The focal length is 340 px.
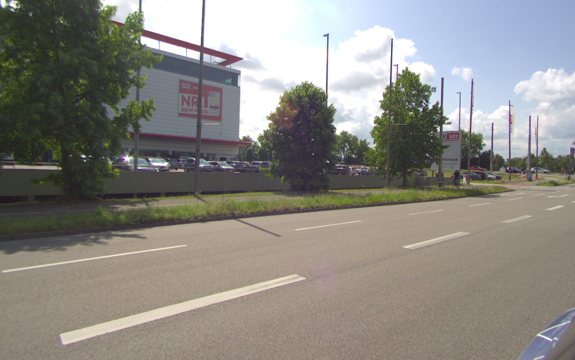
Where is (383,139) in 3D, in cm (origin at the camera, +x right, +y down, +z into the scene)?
(828, -338, 2931)

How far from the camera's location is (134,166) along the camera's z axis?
19963 mm

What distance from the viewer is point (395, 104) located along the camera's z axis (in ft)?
91.2

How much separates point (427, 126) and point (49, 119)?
90.9ft

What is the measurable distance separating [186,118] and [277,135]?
62.7m

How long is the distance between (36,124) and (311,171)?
14.1 metres

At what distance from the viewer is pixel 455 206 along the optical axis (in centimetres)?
1573

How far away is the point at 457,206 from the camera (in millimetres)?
15670

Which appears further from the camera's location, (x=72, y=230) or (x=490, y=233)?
(x=490, y=233)

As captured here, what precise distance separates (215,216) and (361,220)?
4506 millimetres

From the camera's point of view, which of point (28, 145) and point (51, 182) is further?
point (51, 182)

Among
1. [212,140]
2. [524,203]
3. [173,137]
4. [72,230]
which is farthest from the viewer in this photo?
[212,140]

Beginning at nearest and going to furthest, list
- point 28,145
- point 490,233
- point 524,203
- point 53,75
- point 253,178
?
point 490,233
point 53,75
point 28,145
point 524,203
point 253,178

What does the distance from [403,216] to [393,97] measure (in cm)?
1922

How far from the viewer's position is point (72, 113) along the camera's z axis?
10.9 m

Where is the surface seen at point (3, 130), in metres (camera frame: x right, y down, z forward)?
(-8.65, -1.45, 9.97)

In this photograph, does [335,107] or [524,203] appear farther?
[335,107]

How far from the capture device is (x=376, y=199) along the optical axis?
16.5 meters

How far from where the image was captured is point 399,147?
28.6 metres

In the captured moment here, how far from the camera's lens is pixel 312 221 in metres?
10.2

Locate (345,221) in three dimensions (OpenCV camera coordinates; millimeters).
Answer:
(1776, 1206, 10430)

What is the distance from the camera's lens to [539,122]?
59.8 metres

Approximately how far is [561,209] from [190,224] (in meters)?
15.3
